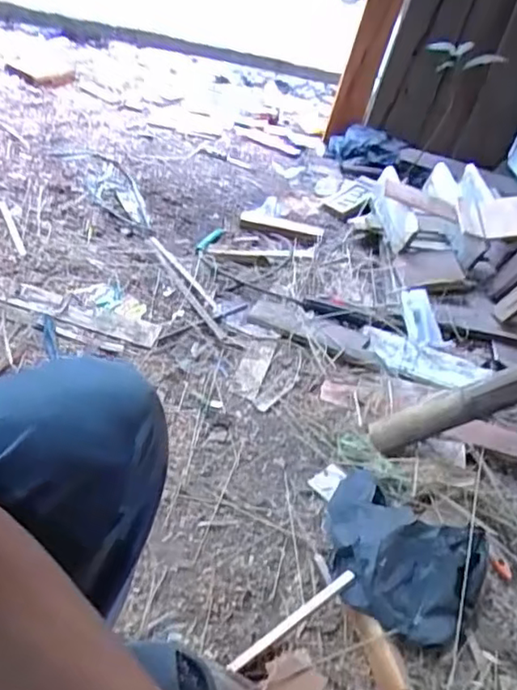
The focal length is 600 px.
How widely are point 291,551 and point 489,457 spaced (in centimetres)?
42.6

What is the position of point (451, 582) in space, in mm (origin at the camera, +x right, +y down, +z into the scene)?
(263, 323, 823)

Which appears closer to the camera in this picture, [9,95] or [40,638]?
[40,638]

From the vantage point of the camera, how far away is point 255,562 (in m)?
0.838

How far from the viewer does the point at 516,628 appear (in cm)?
84.0

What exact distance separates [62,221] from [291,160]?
0.790m

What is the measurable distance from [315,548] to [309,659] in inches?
6.19

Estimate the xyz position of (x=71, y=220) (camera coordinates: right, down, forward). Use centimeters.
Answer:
(-42.2, -28.1, 134.7)

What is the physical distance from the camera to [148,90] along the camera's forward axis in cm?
216.7

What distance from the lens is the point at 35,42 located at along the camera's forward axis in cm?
205.8

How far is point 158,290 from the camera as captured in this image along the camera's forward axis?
1.249 meters

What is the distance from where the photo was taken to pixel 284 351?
1.188m

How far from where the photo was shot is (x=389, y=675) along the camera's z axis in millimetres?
737

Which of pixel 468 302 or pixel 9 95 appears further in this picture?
pixel 9 95

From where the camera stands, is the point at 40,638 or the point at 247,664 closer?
the point at 40,638

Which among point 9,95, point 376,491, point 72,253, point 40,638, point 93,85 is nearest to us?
point 40,638

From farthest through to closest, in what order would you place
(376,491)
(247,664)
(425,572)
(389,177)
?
(389,177) → (376,491) → (425,572) → (247,664)

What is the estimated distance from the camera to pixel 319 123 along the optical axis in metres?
2.303

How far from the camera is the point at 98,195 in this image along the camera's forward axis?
147.1 centimetres

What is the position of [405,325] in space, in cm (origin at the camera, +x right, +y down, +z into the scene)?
(31.2, -4.2, 128.6)

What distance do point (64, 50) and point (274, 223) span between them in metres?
1.075

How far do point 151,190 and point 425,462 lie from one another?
995 mm

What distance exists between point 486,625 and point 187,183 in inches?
47.81
